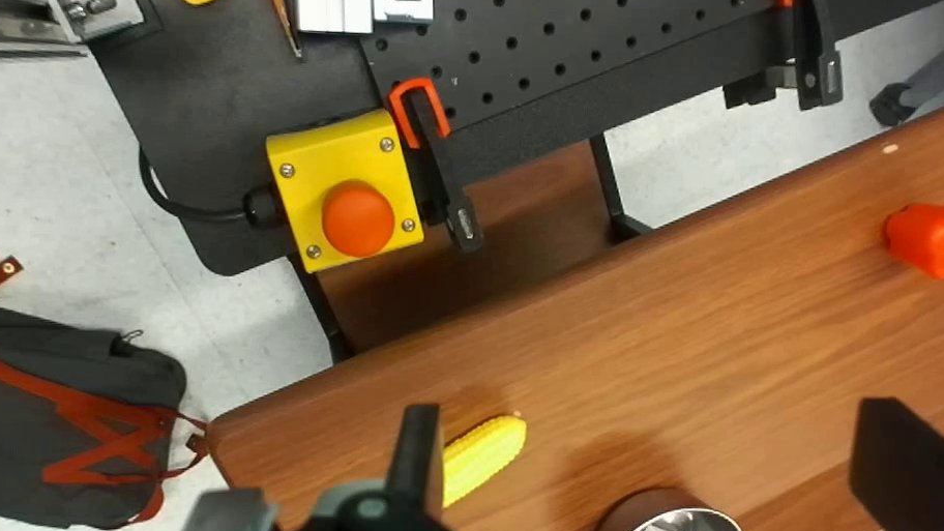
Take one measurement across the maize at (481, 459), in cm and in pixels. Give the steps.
True size ≈ 3.6 cm
Edge pixels: (463, 434), (493, 476)
Size in the image = sqrt((493 - 463)^2 + (476 - 434)^2) = 52 px
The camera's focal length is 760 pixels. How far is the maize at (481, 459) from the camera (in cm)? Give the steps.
Distance = focal length * true size / size in the image = 760 * 3.6 / 52 = 52.6 cm
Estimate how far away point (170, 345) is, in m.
1.19
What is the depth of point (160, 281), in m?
1.14
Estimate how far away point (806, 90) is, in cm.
55.0
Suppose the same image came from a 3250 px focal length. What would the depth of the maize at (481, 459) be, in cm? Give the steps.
Distance = focal length * true size / size in the image = 3250 * 3.6 / 52 = 225.0 cm
